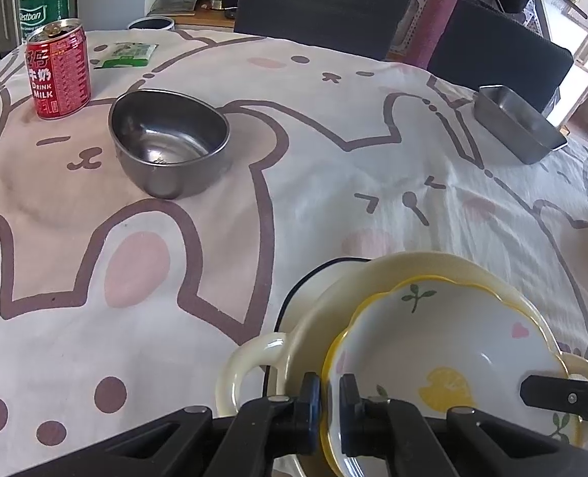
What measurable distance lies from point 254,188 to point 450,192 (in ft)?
0.628

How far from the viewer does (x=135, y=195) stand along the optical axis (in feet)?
0.916

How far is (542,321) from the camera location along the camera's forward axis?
187 mm

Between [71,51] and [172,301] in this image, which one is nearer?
[172,301]

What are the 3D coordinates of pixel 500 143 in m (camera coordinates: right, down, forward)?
(0.278, -0.141, 0.460)

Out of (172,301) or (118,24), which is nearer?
(172,301)

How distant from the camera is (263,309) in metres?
0.240

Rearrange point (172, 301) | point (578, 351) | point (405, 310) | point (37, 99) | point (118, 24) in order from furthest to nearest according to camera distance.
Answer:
point (118, 24), point (37, 99), point (578, 351), point (172, 301), point (405, 310)

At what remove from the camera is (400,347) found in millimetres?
185

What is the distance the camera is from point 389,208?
32.0 cm

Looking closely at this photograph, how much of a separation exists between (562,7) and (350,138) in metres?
2.094

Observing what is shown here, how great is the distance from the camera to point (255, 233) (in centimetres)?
27.7

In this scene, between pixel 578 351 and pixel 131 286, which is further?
pixel 578 351

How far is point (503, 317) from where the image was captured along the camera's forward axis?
186 millimetres

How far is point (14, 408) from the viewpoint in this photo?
166mm

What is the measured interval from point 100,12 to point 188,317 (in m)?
2.208

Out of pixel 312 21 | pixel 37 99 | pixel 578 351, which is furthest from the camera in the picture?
pixel 312 21

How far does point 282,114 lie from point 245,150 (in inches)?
2.97

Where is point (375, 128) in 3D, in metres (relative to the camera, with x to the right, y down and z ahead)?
(0.086, -0.122, 0.400)

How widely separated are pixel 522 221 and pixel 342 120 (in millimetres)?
224

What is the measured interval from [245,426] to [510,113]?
598 mm

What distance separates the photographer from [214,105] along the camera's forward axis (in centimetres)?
37.1

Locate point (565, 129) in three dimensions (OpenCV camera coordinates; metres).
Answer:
(1.815, -0.834, 2.063)
